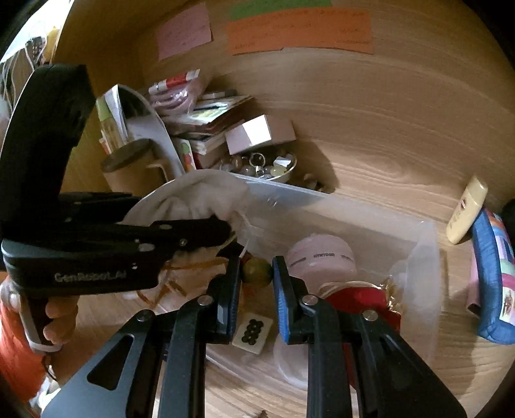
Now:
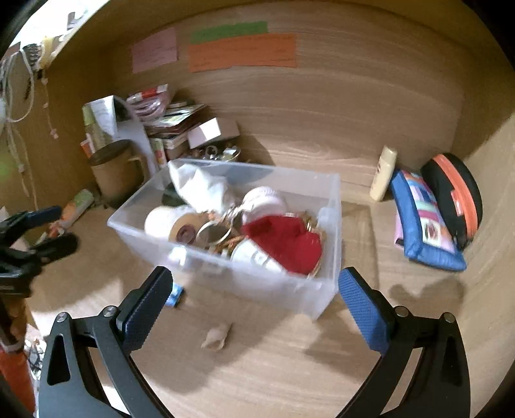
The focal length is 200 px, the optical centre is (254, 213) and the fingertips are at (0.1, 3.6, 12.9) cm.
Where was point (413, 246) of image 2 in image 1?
[489, 326]
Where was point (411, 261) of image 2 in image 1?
[481, 339]
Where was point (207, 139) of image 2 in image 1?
[252, 143]
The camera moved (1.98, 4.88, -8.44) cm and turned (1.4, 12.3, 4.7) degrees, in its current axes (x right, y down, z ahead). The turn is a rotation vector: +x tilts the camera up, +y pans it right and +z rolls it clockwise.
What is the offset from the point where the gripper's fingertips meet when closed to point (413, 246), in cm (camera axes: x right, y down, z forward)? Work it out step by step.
Match in image 1: (489, 326)
Lens distortion: too large to triangulate
Estimated depth: about 17.9 cm
Right of the camera: about 18.8 cm
Down from the camera: about 3.9 cm
Offset = (right, down, depth) - fingertips = (18.8, 3.9, 17.9) - (0.1, 3.6, 12.9) = (18.7, 0.3, 5.0) cm
Is that point where the fingertips would close? no
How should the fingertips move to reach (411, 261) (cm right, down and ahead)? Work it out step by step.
Match in image 1: (481, 339)
Lens distortion: too large to triangulate
Estimated depth: about 21.4 cm
Right of the camera: about 22.4 cm
Down from the camera: about 6.9 cm
Offset = (right, down, depth) - fingertips = (22.4, 6.9, 21.4) - (0.1, 3.6, 12.9) = (22.3, 3.3, 8.5) cm
Is that point where the fingertips would close? no
